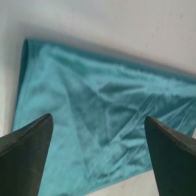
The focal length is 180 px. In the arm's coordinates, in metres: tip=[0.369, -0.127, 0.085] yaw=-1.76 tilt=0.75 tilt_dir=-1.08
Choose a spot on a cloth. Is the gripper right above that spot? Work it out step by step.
Cloth: at (98, 117)
Spot straight below the gripper: (61, 92)
Error right in the image ≈ 0.052 m
Error up in the image ≈ -0.053 m
Image right, in the arm's axes = (cos(yaw), sin(yaw)) = (cos(-1.76), sin(-1.76)) = (-0.188, -0.982)
Image up, in the arm's axes = (-sin(yaw), cos(yaw)) = (0.982, -0.188)
Move = error right · image right + error up · image up = 0.052 · (-0.188, -0.982) + (-0.053) · (0.982, -0.188) = (-0.062, -0.041) m
Goal = tip + move = (0.369, -0.127) + (-0.062, -0.041) = (0.307, -0.168) m
Length of the move = √((-0.062)² + (-0.041)²) = 0.074 m
Lined up (within 0.02 m)? 0.074 ≥ 0.02, so no
